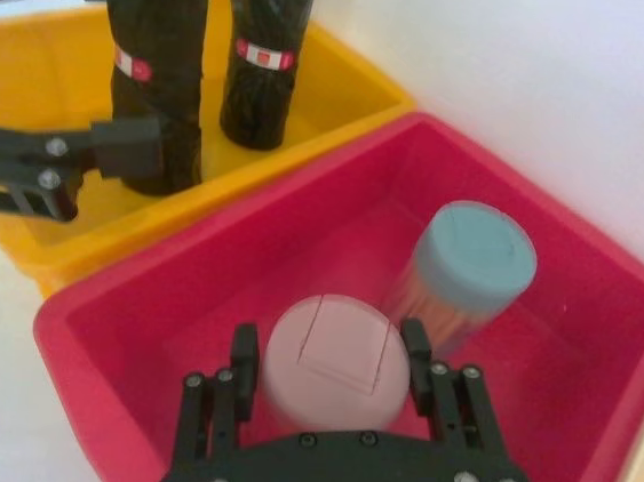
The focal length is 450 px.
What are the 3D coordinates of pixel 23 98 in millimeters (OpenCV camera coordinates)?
(-183, -87, 267)

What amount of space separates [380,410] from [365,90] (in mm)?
226

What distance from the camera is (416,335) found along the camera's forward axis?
14.8cm

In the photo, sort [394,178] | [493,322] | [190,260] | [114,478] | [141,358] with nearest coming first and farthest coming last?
[114,478]
[190,260]
[141,358]
[493,322]
[394,178]

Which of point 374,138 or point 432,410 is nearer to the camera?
point 432,410

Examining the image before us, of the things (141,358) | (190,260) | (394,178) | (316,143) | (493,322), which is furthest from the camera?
(394,178)

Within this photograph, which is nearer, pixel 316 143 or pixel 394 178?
pixel 316 143

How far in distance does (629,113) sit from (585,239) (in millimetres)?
67

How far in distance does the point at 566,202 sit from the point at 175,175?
229 mm

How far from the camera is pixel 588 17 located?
0.220 meters

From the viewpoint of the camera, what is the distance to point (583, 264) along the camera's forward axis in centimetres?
23.6

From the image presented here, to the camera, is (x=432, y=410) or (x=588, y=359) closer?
(x=432, y=410)

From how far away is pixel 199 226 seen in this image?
185 millimetres

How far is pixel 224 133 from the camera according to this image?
316 millimetres

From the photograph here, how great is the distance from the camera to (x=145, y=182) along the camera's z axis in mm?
259

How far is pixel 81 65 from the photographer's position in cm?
27.7

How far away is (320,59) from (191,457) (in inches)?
10.76

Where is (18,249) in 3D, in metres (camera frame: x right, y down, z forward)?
(-0.113, 0.003, 0.164)

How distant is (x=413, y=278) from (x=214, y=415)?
108mm

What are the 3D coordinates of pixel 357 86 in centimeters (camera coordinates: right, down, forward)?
(2.4, -10.4, 30.2)

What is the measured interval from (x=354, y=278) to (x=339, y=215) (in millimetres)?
38

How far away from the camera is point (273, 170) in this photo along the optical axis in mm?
214

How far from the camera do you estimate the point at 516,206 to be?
248mm
